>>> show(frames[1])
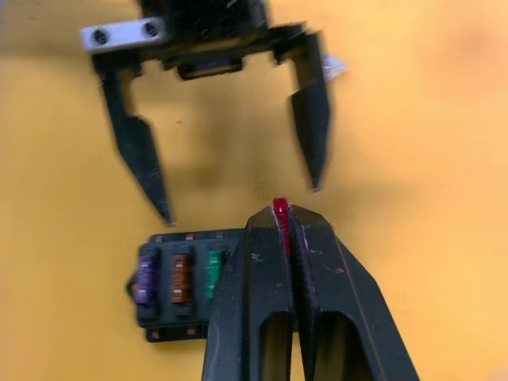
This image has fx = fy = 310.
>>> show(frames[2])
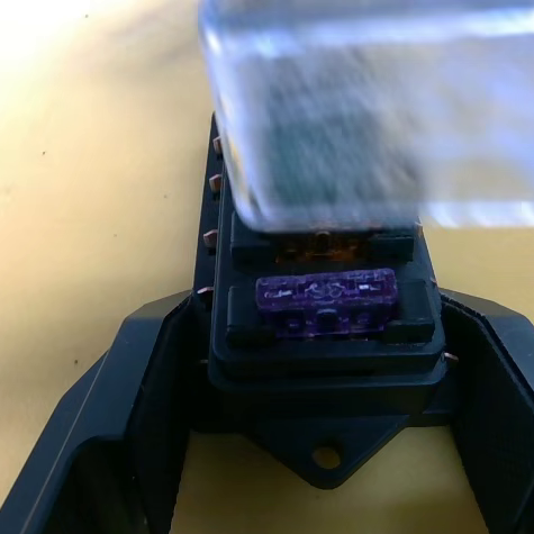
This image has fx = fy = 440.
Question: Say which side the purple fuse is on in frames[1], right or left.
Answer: left

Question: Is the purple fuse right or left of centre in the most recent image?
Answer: right

